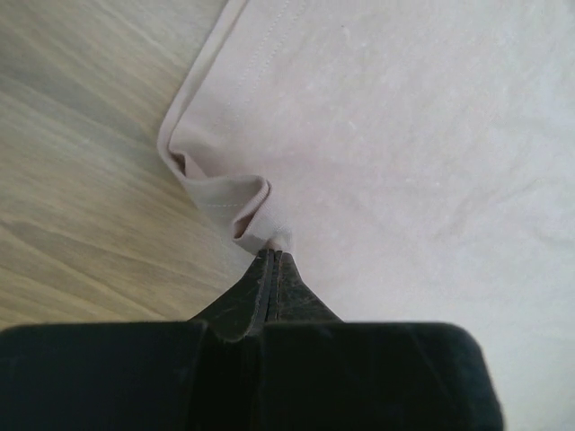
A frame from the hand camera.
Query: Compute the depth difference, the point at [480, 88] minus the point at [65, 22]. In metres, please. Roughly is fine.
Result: About 0.06 m
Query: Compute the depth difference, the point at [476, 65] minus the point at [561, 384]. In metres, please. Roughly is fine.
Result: About -0.13 m
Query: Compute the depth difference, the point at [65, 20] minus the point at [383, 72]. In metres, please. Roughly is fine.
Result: About -0.04 m
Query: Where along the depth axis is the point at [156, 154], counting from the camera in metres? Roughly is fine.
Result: About 0.17 m
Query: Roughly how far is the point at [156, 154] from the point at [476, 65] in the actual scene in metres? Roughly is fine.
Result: About 0.18 m
